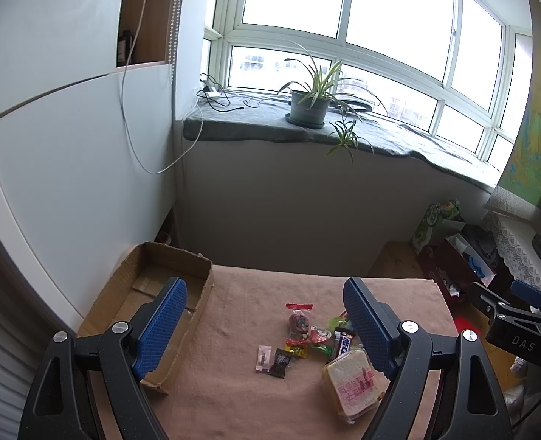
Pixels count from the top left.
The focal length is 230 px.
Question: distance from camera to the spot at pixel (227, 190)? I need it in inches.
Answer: The camera is 33.4in from the spot at pixel (227, 190).

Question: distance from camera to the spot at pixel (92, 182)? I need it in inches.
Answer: The camera is 13.3in from the spot at pixel (92, 182).

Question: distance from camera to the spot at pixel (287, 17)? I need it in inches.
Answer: The camera is 38.8in from the spot at pixel (287, 17).

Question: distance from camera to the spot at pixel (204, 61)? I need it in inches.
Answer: The camera is 40.4in from the spot at pixel (204, 61).

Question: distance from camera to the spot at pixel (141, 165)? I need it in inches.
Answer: The camera is 21.1in from the spot at pixel (141, 165).

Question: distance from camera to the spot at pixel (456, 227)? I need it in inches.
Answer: The camera is 32.4in from the spot at pixel (456, 227).

